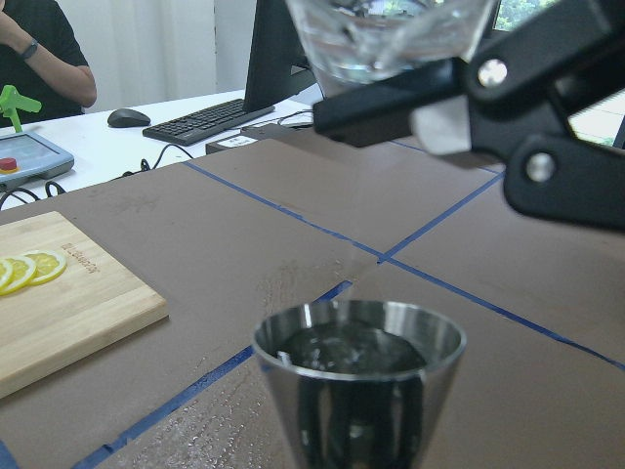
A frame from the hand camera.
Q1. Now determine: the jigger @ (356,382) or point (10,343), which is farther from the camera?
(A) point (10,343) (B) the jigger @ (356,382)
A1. A

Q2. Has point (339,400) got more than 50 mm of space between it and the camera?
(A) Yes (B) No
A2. A

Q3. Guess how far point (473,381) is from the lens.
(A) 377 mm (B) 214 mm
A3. A

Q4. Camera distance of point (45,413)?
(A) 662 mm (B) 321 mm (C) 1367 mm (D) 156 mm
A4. B

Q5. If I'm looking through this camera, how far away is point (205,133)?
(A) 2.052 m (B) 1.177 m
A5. B

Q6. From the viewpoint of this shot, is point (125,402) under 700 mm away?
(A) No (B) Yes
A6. B

